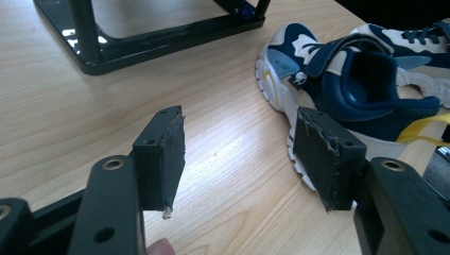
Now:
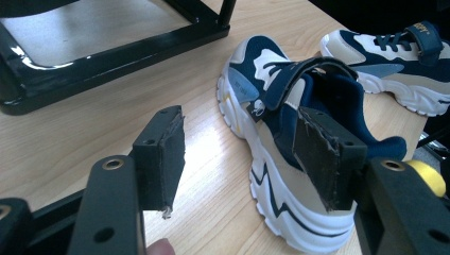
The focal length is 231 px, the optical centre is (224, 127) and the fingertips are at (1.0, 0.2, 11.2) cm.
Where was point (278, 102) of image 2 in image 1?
[321, 70]
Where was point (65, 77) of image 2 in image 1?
[130, 48]
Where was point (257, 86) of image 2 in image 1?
[298, 62]
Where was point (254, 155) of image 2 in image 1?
[292, 123]
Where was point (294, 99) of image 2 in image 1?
[336, 66]
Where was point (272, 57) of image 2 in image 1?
[308, 41]
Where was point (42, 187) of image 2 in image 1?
[115, 133]
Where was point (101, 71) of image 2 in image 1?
[157, 46]
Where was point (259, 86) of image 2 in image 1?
[299, 62]
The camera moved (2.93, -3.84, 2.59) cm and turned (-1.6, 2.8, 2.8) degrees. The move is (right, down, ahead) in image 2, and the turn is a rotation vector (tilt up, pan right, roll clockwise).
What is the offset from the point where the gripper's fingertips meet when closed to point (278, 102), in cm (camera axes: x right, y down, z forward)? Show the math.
Match in image 1: (321, 70)
Lens distortion: small
Corrected for the turn = (321, 70) rotated by (1.6, -2.8, -2.8) degrees = (306, 60)
Parallax in y = 60 - 102 = -42 px
Pixels from centre = 60 - 127 = -67 px
Depth = (focal length × move down - pixels from centre × move ahead) / parallax = (231 × (-3.84) - (-67) × 2.59) / (-42) = (-887.04 - (-173.53)) / (-42) = -713.51 / (-42) = 17.0 cm
Right of the camera = (x - centre x) × depth / focal length = (278 - 224) × 17.0 / 231 = 4.0 cm
Down from the camera = (y - centre y) × depth / focal length = (102 - 127) × 17.0 / 231 = -1.8 cm
From the fingertips = (right, down, depth) - fingertips = (4.0, -1.8, 17.0) - (1.0, 0.2, 11.2) = (3.0, -2.0, 5.8) cm
Would closing now pinch that exact spot? no
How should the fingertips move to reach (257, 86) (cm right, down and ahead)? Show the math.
Match in image 1: (298, 62)
Lens distortion: small
Corrected for the turn = (298, 62) rotated by (1.6, -2.8, -2.8) degrees = (283, 53)
Parallax in y = 53 - 86 = -33 px
Pixels from centre = 53 - 127 = -74 px
Depth = (focal length × move down - pixels from centre × move ahead) / parallax = (231 × (-3.84) - (-74) × 2.59) / (-33) = (-887.04 - (-191.66)) / (-33) = -695.38 / (-33) = 21.1 cm
Right of the camera = (x - centre x) × depth / focal length = (257 - 224) × 21.1 / 231 = 3.0 cm
Down from the camera = (y - centre y) × depth / focal length = (86 - 127) × 21.1 / 231 = -3.7 cm
From the fingertips = (right, down, depth) - fingertips = (3.0, -3.7, 21.1) - (1.0, 0.2, 11.2) = (2.0, -3.9, 9.9) cm
Would closing now pinch that exact spot? no
